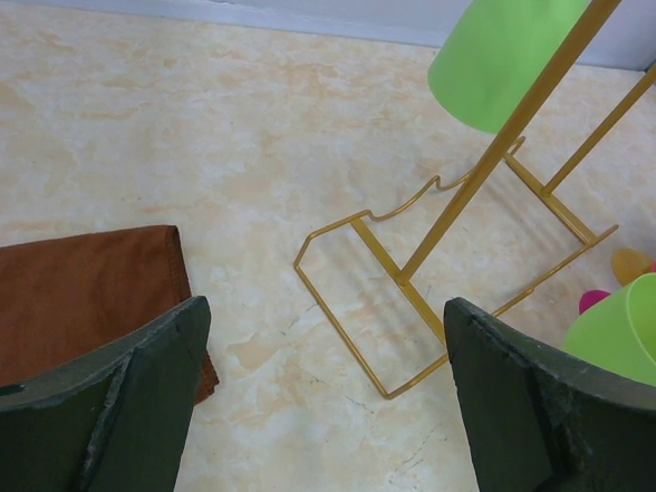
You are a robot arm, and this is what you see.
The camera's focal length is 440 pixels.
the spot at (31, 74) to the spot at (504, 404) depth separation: 37.1 centimetres
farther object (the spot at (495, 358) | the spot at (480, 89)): The spot at (480, 89)
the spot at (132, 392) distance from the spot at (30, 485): 2.9 centimetres
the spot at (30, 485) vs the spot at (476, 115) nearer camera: The spot at (30, 485)
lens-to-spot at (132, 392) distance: 9.1 centimetres
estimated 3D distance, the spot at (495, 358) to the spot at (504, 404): 1.0 centimetres
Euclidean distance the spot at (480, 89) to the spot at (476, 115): 1.9 centimetres
